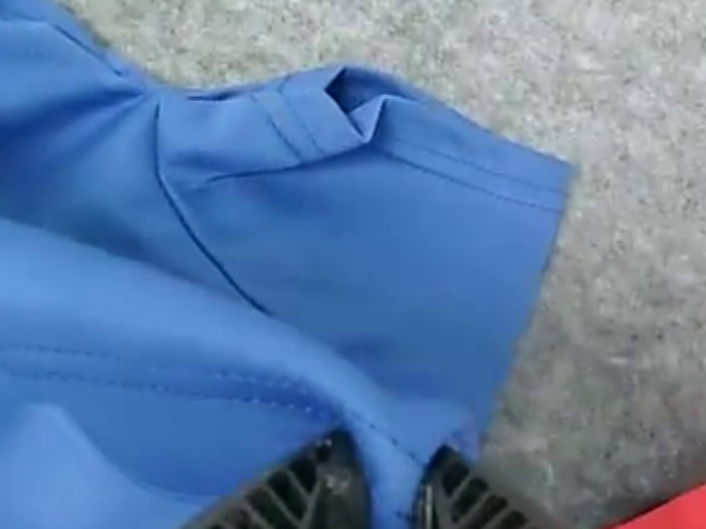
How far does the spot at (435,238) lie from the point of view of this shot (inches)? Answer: 10.7 in
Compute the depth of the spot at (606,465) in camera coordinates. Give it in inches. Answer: 10.7 in
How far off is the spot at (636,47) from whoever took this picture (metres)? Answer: 0.305 m
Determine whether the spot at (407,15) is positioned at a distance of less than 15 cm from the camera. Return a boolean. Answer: false
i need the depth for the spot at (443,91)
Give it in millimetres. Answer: 288 mm
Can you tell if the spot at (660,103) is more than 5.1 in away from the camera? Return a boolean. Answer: true
